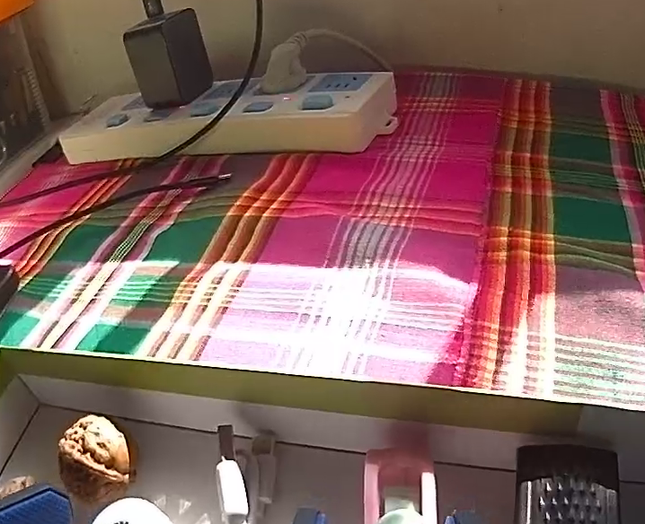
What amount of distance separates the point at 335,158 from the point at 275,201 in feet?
0.165

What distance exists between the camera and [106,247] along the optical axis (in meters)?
0.297

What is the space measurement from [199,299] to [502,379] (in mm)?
133

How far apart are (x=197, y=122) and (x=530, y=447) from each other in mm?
303

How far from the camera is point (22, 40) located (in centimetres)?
47.3

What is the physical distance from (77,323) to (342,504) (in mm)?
164

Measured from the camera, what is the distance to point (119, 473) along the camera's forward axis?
15.5 centimetres

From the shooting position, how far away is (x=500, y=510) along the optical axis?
0.448 feet

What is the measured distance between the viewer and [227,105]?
0.337 meters

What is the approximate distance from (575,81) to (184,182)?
28.8 cm

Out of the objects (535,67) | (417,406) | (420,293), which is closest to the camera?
(417,406)

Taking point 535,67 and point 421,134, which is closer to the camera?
point 421,134

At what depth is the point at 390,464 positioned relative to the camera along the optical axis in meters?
0.135

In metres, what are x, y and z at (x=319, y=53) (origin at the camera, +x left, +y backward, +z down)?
(0.005, -0.390, -0.156)

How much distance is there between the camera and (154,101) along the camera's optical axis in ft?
1.267

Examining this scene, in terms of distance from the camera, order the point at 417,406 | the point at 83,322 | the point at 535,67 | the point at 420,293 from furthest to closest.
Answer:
the point at 535,67
the point at 83,322
the point at 420,293
the point at 417,406

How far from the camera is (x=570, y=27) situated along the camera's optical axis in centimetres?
35.9

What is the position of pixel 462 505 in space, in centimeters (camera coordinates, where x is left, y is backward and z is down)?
(-3.9, -14.1, 6.8)

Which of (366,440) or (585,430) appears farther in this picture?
(366,440)

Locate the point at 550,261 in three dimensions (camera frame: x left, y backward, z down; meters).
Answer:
(-0.094, -0.218, -0.003)

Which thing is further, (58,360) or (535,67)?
(535,67)

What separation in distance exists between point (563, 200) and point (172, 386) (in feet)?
0.664

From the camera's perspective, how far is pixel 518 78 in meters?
0.389
